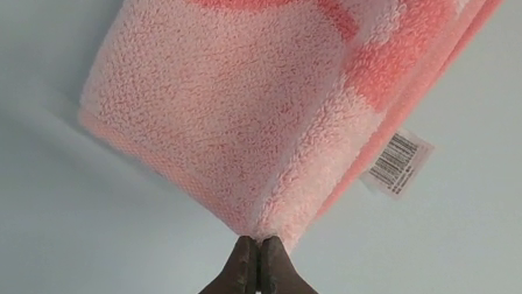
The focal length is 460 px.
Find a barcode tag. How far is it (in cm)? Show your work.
Location: (399, 162)
Endpoints: (377, 190), (419, 137)
Apparent span = √((419 - 377)² + (190 - 137)²) = 68 px
True span ≈ 3.1 cm
Distance = focal length × true span / apparent span = 460 × 3.1 / 68 = 21.0 cm
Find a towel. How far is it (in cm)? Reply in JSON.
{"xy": [273, 63], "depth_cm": 17.5}
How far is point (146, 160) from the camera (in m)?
0.18
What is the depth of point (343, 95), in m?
0.14
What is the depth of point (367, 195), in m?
0.22
